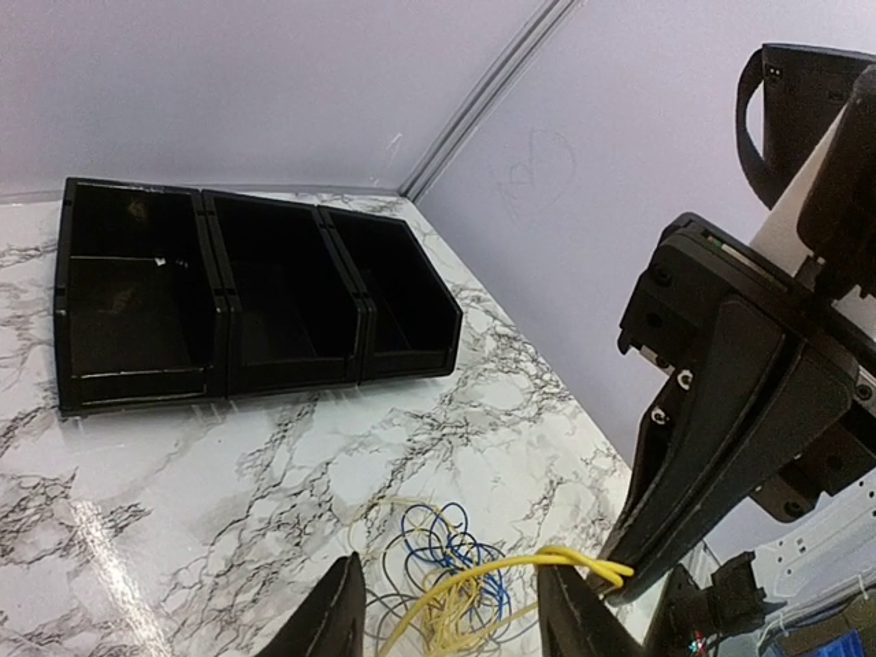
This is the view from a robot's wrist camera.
Tapping the marble on its right edge sends it which way, toward the centre or away from the centre of the image? away from the centre
If someone wants the gripper to touch the marble, which way, left or right, should they move it in the camera's view? left
